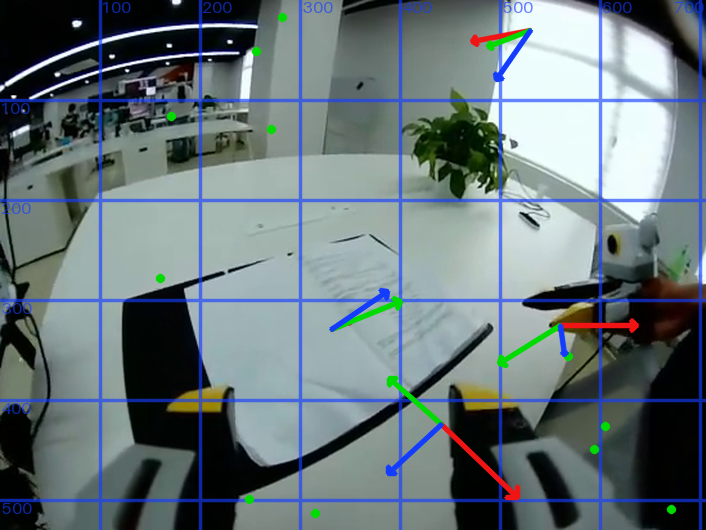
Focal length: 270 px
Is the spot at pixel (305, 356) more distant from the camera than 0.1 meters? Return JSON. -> {"result": true}
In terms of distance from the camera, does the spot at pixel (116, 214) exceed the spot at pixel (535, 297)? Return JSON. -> {"result": true}
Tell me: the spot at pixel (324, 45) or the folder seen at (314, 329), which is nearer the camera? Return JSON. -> {"result": "folder seen at (314, 329)"}
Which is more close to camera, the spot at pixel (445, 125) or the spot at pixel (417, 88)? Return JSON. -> {"result": "spot at pixel (445, 125)"}
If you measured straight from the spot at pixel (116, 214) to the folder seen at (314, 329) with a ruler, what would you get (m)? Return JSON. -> {"result_m": 0.673}
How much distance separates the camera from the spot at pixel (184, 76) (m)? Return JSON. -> {"result_m": 4.801}
